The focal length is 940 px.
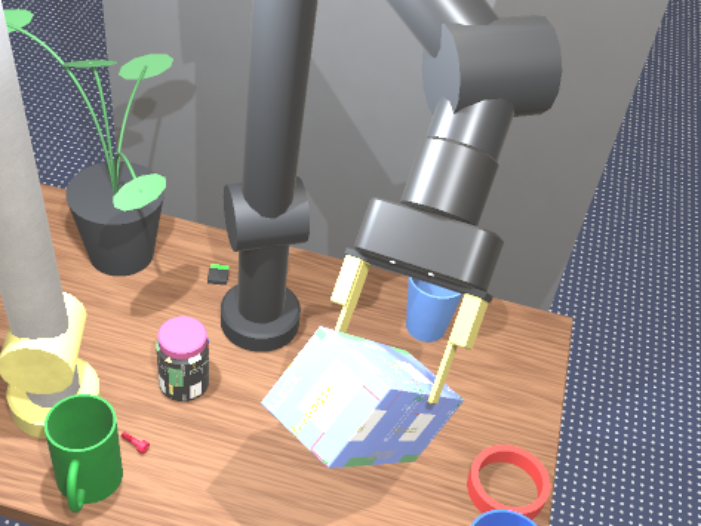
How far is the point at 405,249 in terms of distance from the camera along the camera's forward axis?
74.9cm

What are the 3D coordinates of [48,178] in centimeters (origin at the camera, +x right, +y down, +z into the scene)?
(-90.0, -25.1, 279.5)

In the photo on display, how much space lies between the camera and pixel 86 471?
99.8cm

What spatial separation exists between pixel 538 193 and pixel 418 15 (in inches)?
33.38

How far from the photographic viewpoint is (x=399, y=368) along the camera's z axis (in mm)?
752

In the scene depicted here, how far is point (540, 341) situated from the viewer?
129.0 cm

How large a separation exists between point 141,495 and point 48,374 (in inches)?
6.87

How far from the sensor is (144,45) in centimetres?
155.1

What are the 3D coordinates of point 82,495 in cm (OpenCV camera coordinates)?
(-29.4, 25.5, 101.7)

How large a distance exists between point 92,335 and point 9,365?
0.208 metres

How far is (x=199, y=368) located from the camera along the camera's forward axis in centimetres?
111.5

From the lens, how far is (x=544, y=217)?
1.589 metres

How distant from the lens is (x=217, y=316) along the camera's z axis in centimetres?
125.9

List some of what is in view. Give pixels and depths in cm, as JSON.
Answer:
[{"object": "box", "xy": [359, 402], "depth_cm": 65.6}, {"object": "jar", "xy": [183, 359], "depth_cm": 109.4}]

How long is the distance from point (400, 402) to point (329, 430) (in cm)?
6.1
